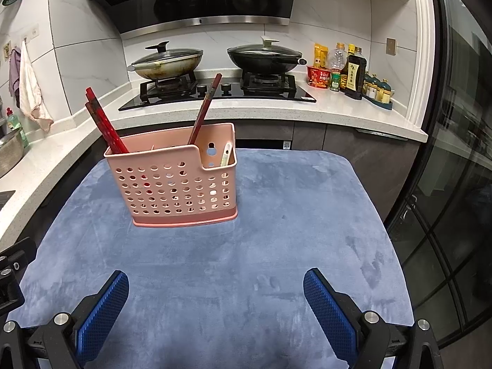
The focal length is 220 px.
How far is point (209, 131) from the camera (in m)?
0.308
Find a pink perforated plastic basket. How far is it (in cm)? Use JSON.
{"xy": [171, 183], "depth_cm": 30.4}
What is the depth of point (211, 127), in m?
0.304
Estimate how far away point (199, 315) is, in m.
0.254
